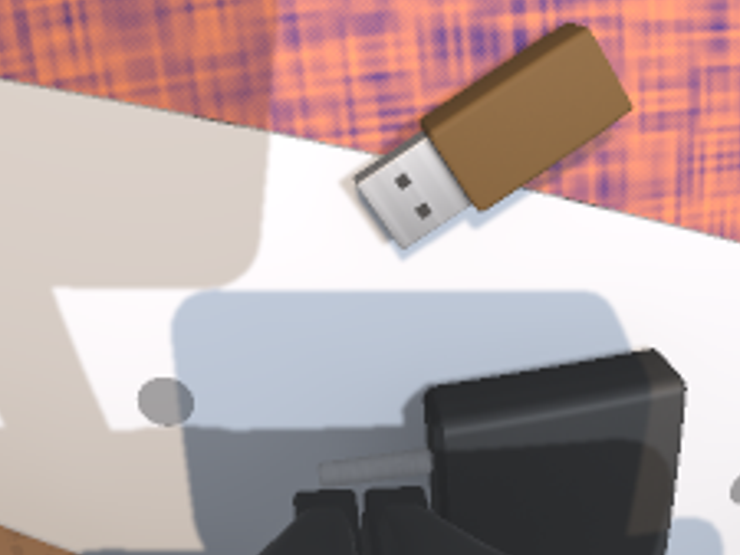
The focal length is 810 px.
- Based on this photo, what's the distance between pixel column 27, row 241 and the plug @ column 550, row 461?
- They're about 88 mm apart.
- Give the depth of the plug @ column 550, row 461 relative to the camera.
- 124 mm, roughly.
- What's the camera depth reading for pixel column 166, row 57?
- I'd estimate 110 mm.
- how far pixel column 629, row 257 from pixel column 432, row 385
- It comes to 38 mm.
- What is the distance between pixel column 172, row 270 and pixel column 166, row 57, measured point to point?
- Around 32 mm.
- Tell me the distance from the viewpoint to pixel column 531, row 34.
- I'd say 114 mm.
